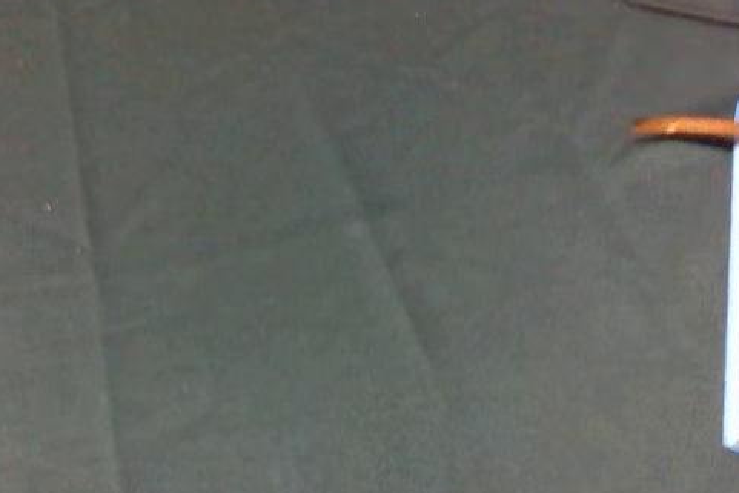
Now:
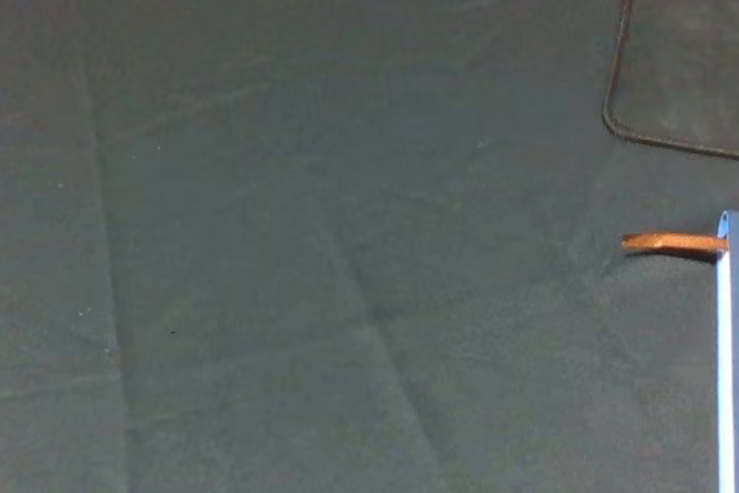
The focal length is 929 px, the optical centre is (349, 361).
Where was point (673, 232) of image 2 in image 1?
[688, 115]
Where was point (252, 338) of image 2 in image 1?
[235, 236]
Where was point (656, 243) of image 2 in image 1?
[669, 127]
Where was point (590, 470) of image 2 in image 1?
[591, 378]
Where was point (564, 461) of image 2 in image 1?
[564, 368]
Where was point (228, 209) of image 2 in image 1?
[205, 89]
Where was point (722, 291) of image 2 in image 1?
[738, 183]
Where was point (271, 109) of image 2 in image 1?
out of view
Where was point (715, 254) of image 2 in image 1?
[731, 139]
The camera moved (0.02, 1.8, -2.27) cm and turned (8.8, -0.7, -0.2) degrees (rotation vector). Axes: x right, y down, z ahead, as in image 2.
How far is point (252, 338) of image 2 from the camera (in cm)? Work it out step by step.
Same point in image 1: (235, 236)
Lens distortion: small
With the camera's turn undone = (235, 236) rotated by (-8.8, 0.7, 0.2) degrees = (248, 379)
Parallax in y = 379 - 338 = 41 px
Pixels from centre = 379 - 361 = 18 px
Depth = (focal length * move down - pixels from centre * move ahead) / parallax = (929 * 1.8 - 18 * (-2.27)) / 41 = (1672.2 - (-40.86)) / 41 = 1713.06 / 41 = 41.8 cm
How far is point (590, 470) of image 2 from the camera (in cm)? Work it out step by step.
Same point in image 1: (591, 378)
Lens distortion: small
With the camera's turn undone = (591, 378) rotated by (-8.8, 0.7, 0.2) degrees = (607, 523)
Parallax in y = 523 - 470 = 53 px
Pixels from centre = 523 - 361 = 162 px
Depth = (focal length * move down - pixels from centre * move ahead) / parallax = (929 * 1.8 - 162 * (-2.27)) / 53 = (1672.2 - (-367.74)) / 53 = 2039.94 / 53 = 38.5 cm
